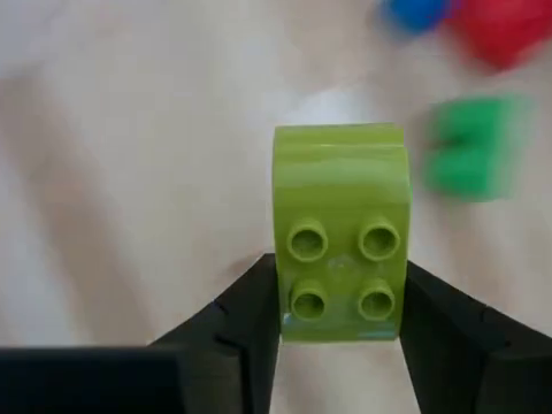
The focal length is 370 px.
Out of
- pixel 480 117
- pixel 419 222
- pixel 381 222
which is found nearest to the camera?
pixel 381 222

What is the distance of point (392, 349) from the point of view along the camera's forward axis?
23.8cm

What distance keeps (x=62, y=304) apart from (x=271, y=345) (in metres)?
0.187

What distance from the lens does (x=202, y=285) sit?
0.229 m

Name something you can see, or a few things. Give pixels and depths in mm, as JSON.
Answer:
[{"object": "lime-green brick", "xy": [339, 230], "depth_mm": 81}]

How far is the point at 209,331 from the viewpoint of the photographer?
0.064 metres

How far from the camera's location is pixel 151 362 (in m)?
0.035

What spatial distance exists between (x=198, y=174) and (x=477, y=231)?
0.621 ft

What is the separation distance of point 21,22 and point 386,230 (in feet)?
0.820

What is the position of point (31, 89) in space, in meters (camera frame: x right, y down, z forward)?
(-0.140, -0.068, 0.224)

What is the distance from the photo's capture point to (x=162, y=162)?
9.03 inches

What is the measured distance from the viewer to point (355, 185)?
7.8 cm

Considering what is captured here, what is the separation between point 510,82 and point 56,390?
303mm

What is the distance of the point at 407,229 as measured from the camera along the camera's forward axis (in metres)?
0.080

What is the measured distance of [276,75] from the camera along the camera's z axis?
236mm

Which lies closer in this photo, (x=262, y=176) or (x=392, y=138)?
(x=392, y=138)

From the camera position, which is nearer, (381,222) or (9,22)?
(381,222)

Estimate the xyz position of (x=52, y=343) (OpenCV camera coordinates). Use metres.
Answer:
(-0.128, 0.078, 0.221)
